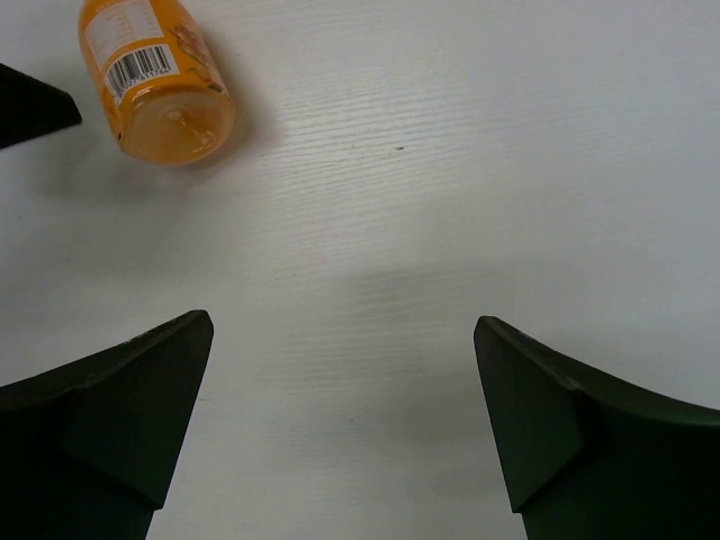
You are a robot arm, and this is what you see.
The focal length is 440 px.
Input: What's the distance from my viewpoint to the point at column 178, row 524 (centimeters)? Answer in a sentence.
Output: Along the camera's viewing axis, the point at column 178, row 524 is 30.9 cm out.
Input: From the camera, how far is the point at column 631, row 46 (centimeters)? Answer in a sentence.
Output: The range from the camera to the point at column 631, row 46 is 24.2 cm.
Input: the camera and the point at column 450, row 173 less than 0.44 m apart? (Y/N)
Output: Y
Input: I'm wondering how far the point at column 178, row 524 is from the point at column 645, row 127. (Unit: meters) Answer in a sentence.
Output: The point at column 645, row 127 and the point at column 178, row 524 sit about 0.394 m from each other.
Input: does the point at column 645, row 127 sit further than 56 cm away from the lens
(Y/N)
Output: N
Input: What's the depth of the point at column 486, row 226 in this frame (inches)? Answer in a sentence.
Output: From where the picture was taken, the point at column 486, row 226 is about 10.3 in away.
